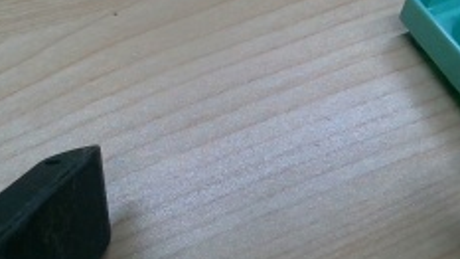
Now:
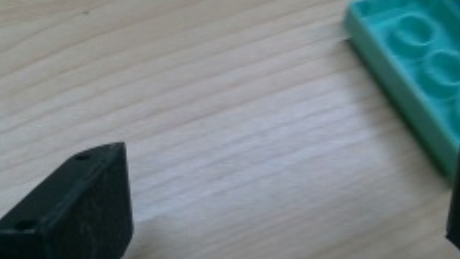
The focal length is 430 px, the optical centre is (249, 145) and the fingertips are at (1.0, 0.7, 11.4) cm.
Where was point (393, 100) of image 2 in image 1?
out of view
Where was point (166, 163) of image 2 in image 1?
[208, 178]
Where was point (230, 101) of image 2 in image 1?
[277, 107]
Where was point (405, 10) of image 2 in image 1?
out of view
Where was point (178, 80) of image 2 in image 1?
[218, 84]
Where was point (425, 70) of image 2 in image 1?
out of view
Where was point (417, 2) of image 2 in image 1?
out of view
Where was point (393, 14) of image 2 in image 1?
[458, 4]
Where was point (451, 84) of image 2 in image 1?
out of view
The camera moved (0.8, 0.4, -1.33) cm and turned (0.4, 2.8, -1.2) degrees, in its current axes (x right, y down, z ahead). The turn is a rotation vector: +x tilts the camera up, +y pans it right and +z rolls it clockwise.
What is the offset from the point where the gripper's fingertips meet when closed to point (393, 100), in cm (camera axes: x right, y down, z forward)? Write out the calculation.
Same point in image 1: out of view, so can't triangulate
Depth ≈ 13.3 cm
Right of the camera = (x - centre x) × depth / focal length = (393 - 249) × 13.3 / 430 = 4.5 cm
Down from the camera = (y - centre y) × depth / focal length = (100 - 145) × 13.3 / 430 = -1.4 cm
From the fingertips = (right, down, depth) - fingertips = (4.5, -1.4, 13.3) - (1.0, 0.7, 11.4) = (3.5, -2.1, 1.9) cm
Between the fingers? no
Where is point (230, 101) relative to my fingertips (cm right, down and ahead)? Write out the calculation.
Same point in image 1: (277, 107)
Lens distortion: small
With the camera's turn undone = (277, 107) rotated by (-0.4, -2.8, 1.2) degrees = (257, 110)
Disparity in x = 257 - 230 = 27 px
Pixels from centre = 257 - 249 = 8 px
Depth = (focal length × move right - pixels from centre × move ahead) / disparity = (430 × 0.8 - 8 × (-1.33)) / 27 = (344 - (-10.64)) / 27 = 354.64 / 27 = 13.1 cm
Right of the camera = (x - centre x) × depth / focal length = (230 - 249) × 13.1 / 430 = -0.6 cm
Down from the camera = (y - centre y) × depth / focal length = (101 - 145) × 13.1 / 430 = -1.3 cm
From the fingertips = (right, down, depth) - fingertips = (-0.6, -1.3, 13.1) - (1.0, 0.7, 11.4) = (-1.6, -2.0, 1.7) cm
Between the fingers? no
